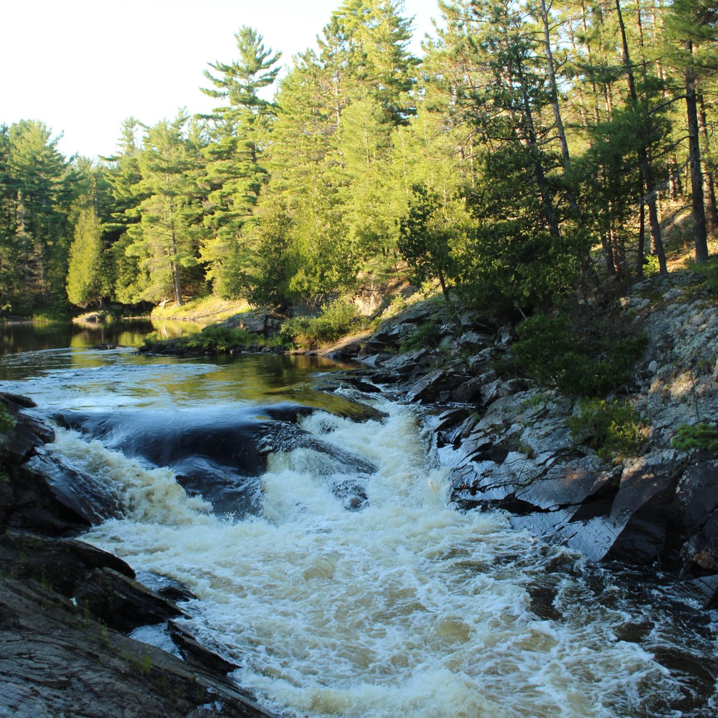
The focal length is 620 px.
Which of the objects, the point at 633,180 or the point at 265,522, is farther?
the point at 633,180

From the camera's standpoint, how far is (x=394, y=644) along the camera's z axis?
26.5 feet

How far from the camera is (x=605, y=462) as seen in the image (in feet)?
39.3

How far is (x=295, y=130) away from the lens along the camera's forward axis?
178ft

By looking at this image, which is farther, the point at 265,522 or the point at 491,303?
the point at 491,303

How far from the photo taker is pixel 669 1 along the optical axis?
2869 centimetres

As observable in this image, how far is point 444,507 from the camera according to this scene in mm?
13055

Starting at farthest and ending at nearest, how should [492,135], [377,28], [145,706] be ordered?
[377,28] → [492,135] → [145,706]

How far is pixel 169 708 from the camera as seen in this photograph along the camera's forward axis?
559 centimetres

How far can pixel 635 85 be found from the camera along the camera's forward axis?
59.9 ft

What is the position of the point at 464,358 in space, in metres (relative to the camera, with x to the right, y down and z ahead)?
(4.03, -0.03, 23.55)

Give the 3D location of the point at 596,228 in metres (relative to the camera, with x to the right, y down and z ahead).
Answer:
(7.32, -4.01, 18.98)

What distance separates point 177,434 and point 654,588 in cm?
1096

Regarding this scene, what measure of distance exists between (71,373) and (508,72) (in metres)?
20.9

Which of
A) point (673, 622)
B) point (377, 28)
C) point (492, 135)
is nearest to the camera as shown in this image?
point (673, 622)

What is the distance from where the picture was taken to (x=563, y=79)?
29828 mm

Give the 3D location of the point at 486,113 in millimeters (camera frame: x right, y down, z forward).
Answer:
(5034, -9655, 24297)

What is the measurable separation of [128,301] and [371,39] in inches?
1520

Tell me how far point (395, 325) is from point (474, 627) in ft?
79.1

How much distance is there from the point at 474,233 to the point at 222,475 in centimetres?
1240

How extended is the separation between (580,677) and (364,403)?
1344 cm

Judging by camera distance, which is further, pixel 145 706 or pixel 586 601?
pixel 586 601

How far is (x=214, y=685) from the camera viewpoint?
6434 mm
